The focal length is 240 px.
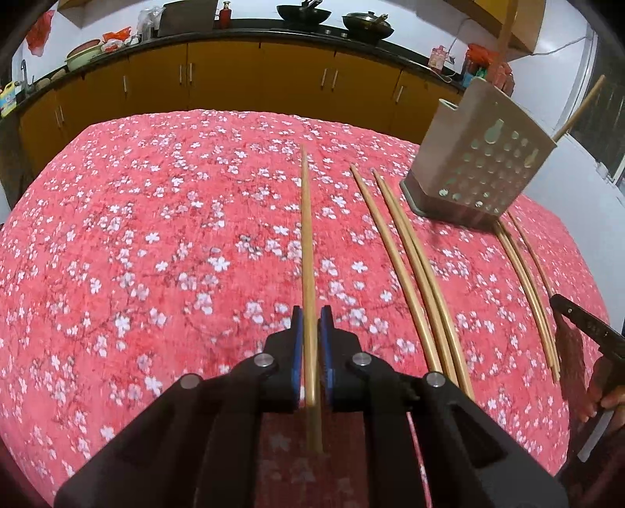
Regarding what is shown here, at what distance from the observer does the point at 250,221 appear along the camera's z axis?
16.7 cm

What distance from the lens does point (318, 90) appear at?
1057 mm

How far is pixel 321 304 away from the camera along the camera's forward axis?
0.455ft

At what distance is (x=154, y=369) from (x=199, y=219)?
107 mm

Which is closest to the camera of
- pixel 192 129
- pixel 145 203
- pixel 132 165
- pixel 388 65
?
pixel 145 203

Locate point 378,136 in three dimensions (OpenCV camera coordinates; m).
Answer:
(0.099, -0.174, 0.315)

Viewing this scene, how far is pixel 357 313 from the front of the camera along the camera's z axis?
13.9 cm

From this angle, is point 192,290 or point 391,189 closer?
point 192,290

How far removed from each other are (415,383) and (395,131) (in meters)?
1.539

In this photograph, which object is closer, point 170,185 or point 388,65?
point 170,185

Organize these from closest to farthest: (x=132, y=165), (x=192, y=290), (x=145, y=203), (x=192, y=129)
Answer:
1. (x=192, y=290)
2. (x=145, y=203)
3. (x=132, y=165)
4. (x=192, y=129)

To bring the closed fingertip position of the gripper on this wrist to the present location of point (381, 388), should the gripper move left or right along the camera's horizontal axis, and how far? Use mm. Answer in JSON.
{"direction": "right", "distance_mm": 22}

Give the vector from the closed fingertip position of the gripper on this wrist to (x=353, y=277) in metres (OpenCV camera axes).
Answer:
(0.027, -0.020, 0.024)

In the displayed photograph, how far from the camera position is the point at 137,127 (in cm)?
23.4

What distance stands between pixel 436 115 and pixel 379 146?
0.410 feet

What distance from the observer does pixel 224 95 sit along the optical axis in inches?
39.89

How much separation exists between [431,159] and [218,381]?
0.739 ft

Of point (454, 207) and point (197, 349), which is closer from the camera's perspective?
point (197, 349)

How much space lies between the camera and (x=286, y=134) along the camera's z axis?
0.261 metres

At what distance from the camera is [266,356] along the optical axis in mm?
79

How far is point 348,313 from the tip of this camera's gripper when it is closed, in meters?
0.023

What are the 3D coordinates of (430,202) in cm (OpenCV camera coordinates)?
(11.3, -5.0, 20.4)

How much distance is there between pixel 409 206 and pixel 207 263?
0.188 m

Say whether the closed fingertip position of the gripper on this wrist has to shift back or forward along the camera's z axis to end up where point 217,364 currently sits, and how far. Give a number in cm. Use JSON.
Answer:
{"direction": "back", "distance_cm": 2.5}

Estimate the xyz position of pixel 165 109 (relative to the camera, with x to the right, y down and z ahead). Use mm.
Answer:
(-830, -825, 989)

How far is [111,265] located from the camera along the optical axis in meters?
0.120
